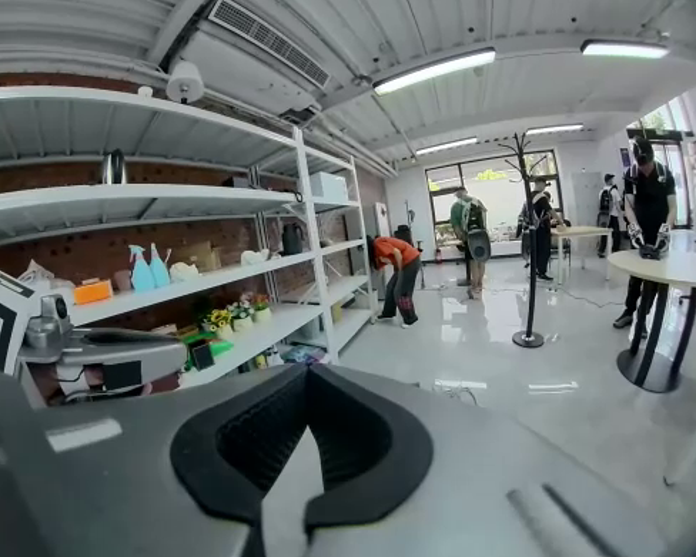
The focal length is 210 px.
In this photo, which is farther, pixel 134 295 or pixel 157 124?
pixel 157 124

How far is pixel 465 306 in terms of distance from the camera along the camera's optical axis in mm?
2627

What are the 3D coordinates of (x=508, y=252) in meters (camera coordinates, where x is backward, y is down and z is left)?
(-4.476, -0.538, -3.717)

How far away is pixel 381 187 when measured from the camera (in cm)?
527.7

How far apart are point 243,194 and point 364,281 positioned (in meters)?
1.58

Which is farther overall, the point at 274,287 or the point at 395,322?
the point at 395,322

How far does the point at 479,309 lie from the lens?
247.1 centimetres

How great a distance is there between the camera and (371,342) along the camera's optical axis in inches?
83.61

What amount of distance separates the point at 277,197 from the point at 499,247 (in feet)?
17.03

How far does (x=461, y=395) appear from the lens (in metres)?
1.25

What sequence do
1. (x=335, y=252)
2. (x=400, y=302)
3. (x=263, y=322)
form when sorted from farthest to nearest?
(x=335, y=252) > (x=400, y=302) > (x=263, y=322)

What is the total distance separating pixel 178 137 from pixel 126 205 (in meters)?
0.53

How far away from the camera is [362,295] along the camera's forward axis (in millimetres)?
2563

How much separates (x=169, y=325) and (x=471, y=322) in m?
2.69

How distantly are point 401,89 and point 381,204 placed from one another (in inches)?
64.89

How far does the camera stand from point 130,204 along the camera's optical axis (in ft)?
2.07

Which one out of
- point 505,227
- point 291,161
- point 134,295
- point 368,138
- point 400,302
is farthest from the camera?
point 505,227

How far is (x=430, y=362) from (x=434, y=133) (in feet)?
12.12

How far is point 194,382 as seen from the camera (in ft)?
2.39

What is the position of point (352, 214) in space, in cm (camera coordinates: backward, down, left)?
(-319.1, -97.4, -8.9)

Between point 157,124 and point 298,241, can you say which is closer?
point 157,124

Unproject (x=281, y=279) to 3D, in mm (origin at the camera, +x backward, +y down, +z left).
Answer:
(-2089, 18, 665)

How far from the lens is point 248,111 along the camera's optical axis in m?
1.55
